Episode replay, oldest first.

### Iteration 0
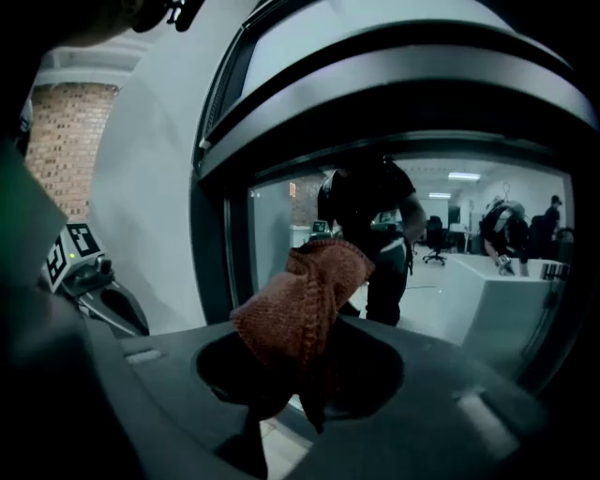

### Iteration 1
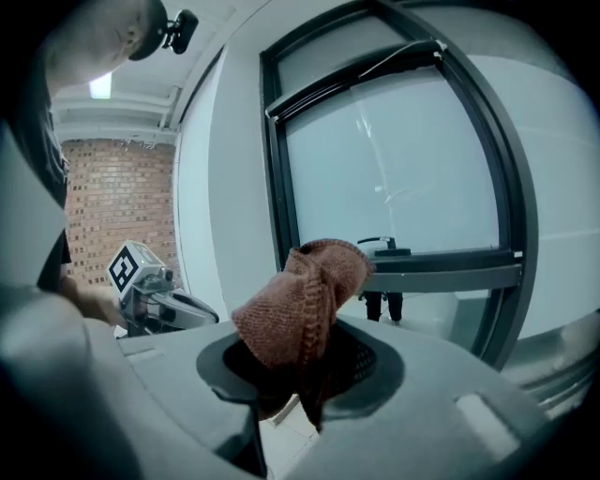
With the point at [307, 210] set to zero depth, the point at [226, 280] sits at -17 cm.
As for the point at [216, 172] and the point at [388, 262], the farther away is the point at [216, 172].
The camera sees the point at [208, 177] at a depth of 44 cm.
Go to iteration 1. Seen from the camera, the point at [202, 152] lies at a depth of 48 cm.
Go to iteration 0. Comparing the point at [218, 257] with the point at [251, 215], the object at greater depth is the point at [251, 215].
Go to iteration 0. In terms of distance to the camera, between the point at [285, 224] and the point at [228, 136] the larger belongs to the point at [285, 224].
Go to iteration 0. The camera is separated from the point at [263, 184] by 39 cm.
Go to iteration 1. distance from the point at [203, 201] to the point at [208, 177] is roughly 10 cm
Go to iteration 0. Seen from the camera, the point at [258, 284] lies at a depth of 53 cm.
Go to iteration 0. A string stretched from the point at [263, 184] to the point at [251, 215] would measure 14 cm.
